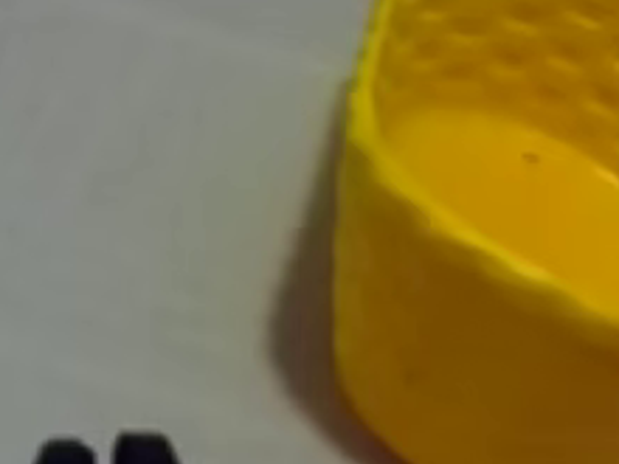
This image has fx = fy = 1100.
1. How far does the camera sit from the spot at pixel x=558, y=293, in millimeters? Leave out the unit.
248
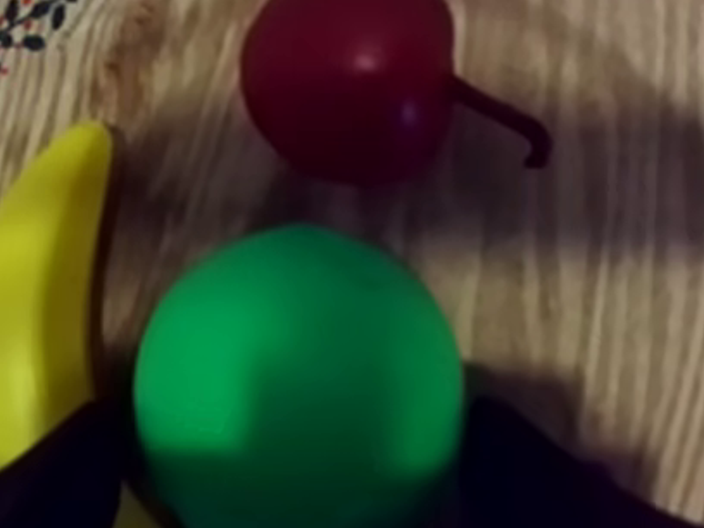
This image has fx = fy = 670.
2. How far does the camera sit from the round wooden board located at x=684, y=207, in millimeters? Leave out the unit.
150
